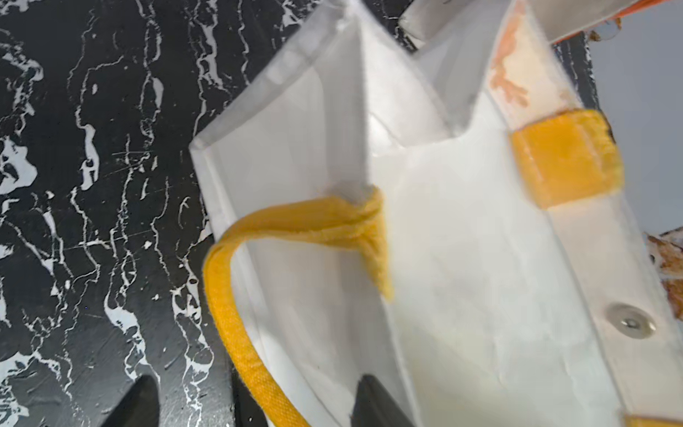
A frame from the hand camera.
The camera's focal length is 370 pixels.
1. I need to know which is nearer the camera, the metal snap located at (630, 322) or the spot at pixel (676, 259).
The metal snap located at (630, 322).
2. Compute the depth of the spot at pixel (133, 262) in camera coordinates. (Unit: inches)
Depth: 11.2 in.
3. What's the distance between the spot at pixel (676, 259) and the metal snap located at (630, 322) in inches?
Best guess: 25.3 in.
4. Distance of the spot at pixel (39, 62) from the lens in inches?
It's roughly 9.9 in from the lens.
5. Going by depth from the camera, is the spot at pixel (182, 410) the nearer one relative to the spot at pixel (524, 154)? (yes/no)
no
